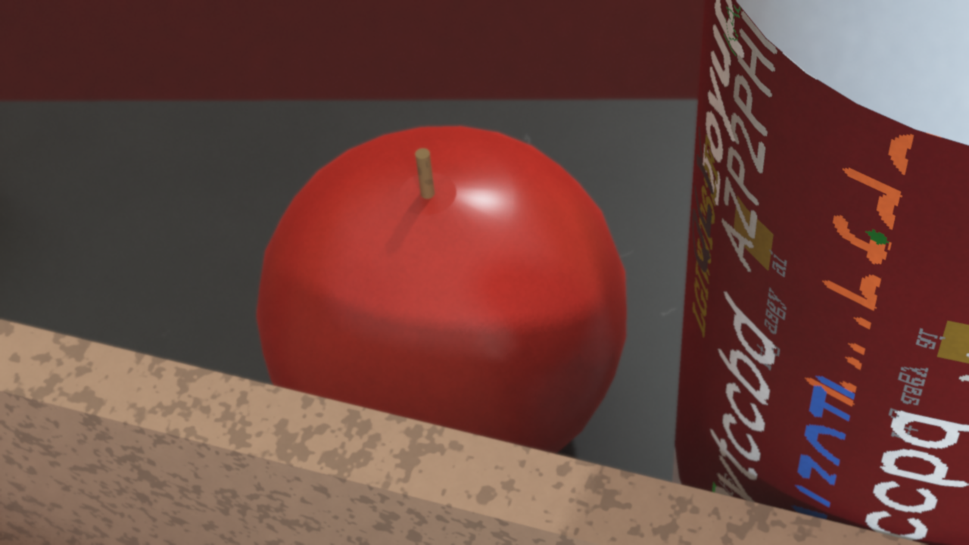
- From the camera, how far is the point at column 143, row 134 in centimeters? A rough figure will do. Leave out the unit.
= 37
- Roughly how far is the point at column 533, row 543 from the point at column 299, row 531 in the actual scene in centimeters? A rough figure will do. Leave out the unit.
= 4
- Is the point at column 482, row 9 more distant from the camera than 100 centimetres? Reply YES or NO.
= NO
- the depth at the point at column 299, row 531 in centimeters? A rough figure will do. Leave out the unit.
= 24
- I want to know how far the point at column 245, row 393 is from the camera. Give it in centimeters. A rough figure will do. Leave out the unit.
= 23
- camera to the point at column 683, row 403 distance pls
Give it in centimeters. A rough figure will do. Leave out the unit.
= 24
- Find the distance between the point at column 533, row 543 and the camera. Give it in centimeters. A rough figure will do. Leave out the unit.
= 21
